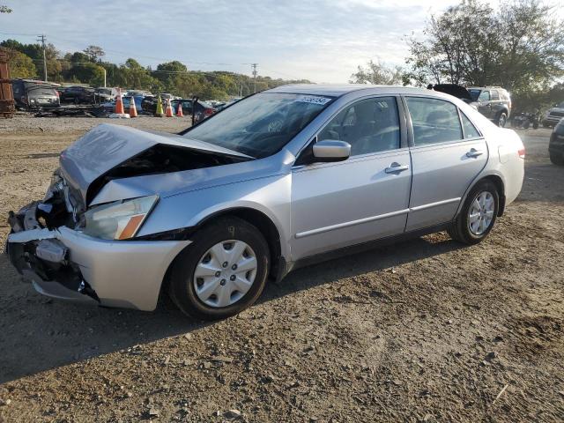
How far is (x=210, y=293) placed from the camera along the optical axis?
119 inches

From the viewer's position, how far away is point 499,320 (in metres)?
3.35

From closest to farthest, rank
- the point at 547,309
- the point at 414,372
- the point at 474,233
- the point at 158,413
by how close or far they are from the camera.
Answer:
the point at 158,413
the point at 414,372
the point at 547,309
the point at 474,233

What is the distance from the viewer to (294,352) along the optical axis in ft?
9.37

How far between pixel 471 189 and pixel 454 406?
2.62 meters

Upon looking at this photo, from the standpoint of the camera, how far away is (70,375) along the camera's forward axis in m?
2.56

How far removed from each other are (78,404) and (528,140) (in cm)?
2079

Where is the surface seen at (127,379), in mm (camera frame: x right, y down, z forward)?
(-855, 929, 2541)

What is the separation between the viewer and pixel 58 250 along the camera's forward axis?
2.78 m

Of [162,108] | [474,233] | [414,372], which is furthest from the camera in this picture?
[162,108]

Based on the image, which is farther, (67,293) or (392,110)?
(392,110)

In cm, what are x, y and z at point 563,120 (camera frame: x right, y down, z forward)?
(655, -212, 1068)

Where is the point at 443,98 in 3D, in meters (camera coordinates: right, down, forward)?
(1.58, -1.11, 4.50)

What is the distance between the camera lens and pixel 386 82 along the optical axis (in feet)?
134

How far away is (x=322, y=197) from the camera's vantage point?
3.40 m

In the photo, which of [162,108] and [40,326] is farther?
[162,108]

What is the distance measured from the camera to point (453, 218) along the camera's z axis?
4527mm

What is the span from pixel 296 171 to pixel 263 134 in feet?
1.79

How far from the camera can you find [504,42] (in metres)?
31.6

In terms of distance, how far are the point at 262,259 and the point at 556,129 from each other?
1054 cm

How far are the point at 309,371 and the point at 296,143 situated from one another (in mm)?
1605

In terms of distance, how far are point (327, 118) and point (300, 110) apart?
31cm

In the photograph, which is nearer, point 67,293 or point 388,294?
point 67,293
